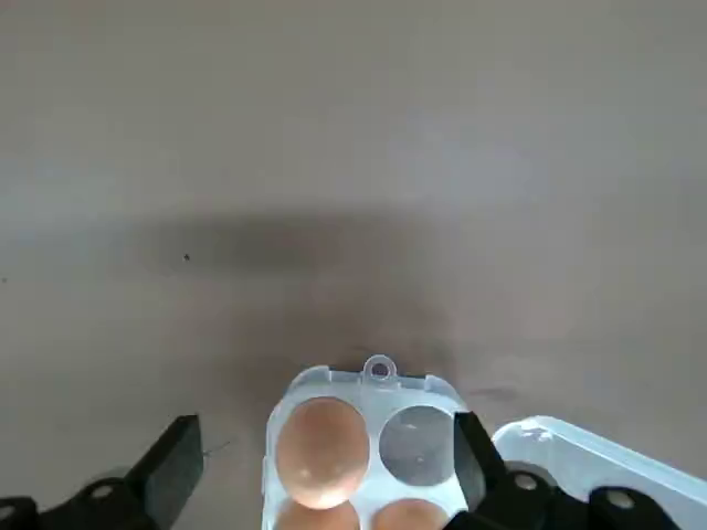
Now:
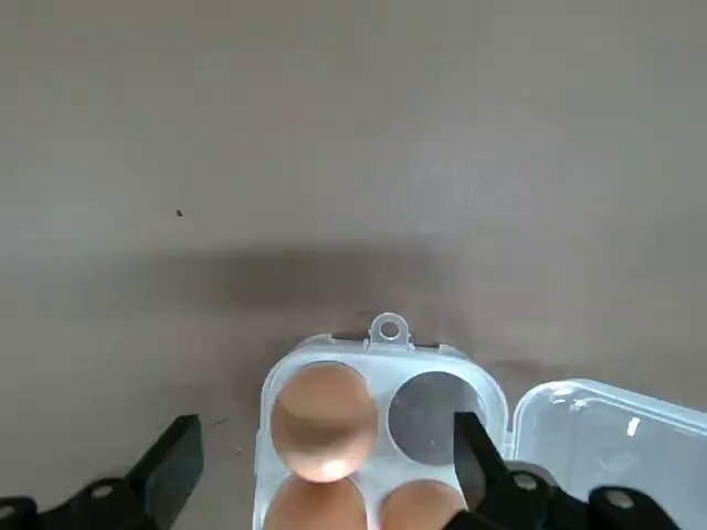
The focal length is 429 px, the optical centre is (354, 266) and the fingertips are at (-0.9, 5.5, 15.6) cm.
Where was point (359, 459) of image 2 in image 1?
[353, 486]
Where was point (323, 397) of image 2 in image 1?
[321, 430]
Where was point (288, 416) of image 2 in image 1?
[290, 448]
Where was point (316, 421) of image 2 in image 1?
[315, 452]
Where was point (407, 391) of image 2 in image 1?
[395, 423]
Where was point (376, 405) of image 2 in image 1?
[368, 436]
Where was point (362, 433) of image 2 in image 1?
[356, 461]
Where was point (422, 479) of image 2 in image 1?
[409, 498]
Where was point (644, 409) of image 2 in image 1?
[599, 449]
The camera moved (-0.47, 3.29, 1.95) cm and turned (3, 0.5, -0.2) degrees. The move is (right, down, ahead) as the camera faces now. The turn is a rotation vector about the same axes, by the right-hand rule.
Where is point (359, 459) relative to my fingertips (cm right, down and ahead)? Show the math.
Same point in image 1: (353, 486)
Lens distortion: small
Without the rotation = (353, 486) rotated by (-3, -0.5, 0.2) degrees = (348, 515)
Parallax in y = 515 - 459 = 56 px
Pixels from centre = 515 - 266 = 249 px
Depth = (focal length * move down - pixels from centre * move ahead) / parallax = (429 * 3.29 - 249 * 1.95) / 56 = (1411.41 - 485.55) / 56 = 925.86 / 56 = 16.5 cm
Right of the camera = (x - centre x) * depth / focal length = (359 - 354) * 16.5 / 429 = 0.2 cm
Down from the camera = (y - centre y) * depth / focal length = (459 - 266) * 16.5 / 429 = 7.4 cm
Offset = (right, down, depth) - fingertips = (0.2, 7.4, 16.5) - (-0.9, 5.5, 15.6) = (1.1, 1.9, 0.9) cm
Would the fingertips close on that exact spot? no
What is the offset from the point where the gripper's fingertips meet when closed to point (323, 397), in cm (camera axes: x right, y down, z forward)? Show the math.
Same point in image 1: (321, 430)
Lens distortion: small
Without the rotation = (321, 430) rotated by (-3, -0.5, 0.2) degrees = (316, 456)
Parallax in y = 456 - 397 = 59 px
Pixels from centre = 456 - 266 = 190 px
Depth = (focal length * move down - pixels from centre * move ahead) / parallax = (429 * 3.29 - 190 * 1.95) / 59 = (1411.41 - 370.5) / 59 = 1040.91 / 59 = 17.6 cm
Right of the camera = (x - centre x) * depth / focal length = (323 - 354) * 17.6 / 429 = -1.3 cm
Down from the camera = (y - centre y) * depth / focal length = (397 - 266) * 17.6 / 429 = 5.4 cm
Offset = (right, down, depth) - fingertips = (-1.3, 5.4, 17.6) - (-0.9, 5.5, 15.6) = (-0.4, -0.1, 2.0) cm
Would the fingertips close on that exact spot? no
